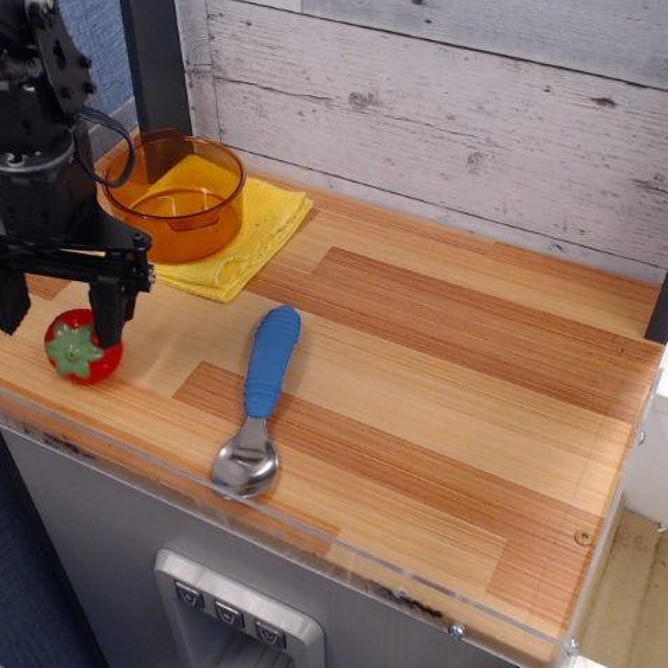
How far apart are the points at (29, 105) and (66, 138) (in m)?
0.032
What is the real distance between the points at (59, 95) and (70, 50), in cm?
2.1
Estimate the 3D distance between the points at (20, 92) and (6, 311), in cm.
13.4
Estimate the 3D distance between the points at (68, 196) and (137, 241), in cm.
3.6
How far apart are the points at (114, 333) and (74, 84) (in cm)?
12.4
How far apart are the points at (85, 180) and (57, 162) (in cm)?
4.4
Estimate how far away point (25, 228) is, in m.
0.385
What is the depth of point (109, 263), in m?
0.399
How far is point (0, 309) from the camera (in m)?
0.424
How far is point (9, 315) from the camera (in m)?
0.434
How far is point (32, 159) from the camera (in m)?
0.356
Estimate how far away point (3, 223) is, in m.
0.386
